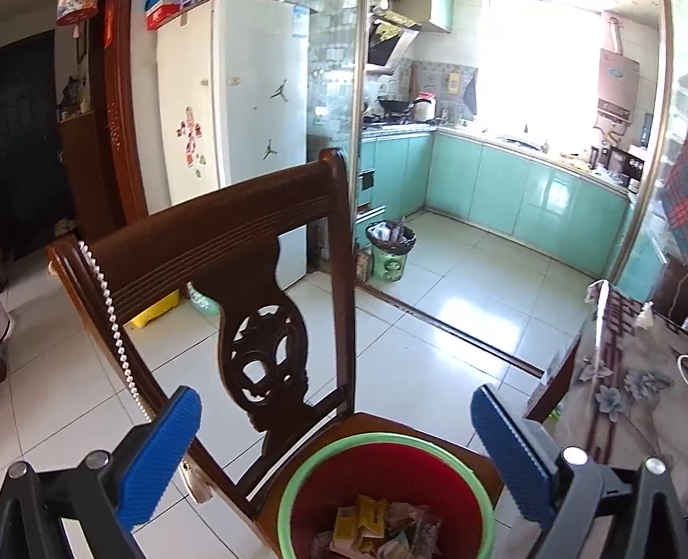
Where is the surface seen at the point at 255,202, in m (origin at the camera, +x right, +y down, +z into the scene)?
(-0.107, -0.095, 0.390)

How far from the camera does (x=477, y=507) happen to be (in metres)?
0.300

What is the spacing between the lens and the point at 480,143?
2320mm

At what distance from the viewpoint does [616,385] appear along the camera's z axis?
13.76 inches

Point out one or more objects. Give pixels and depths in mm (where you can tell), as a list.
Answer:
- bright window (539,58)
- dark door (16,139)
- white tiled floor (448,301): 1768 mm
- carved dark wooden chair (259,279): 426 mm
- white fridge (232,96): 1061 mm

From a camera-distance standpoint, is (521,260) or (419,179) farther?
(419,179)

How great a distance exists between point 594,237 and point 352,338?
2.397 meters

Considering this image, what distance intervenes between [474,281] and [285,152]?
1.338 meters

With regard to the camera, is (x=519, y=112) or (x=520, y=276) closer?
(x=520, y=276)

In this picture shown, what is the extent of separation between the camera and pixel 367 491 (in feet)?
1.498

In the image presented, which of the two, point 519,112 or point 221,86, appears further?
point 519,112

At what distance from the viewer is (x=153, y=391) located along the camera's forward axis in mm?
291

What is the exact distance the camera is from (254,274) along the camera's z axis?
1.369ft

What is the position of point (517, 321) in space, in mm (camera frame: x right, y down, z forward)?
(961, 220, 1646)

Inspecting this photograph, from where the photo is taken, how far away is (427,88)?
282.0cm

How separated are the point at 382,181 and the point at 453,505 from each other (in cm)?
207.1

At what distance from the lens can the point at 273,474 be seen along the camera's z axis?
22.08 inches

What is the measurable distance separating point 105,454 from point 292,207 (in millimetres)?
404
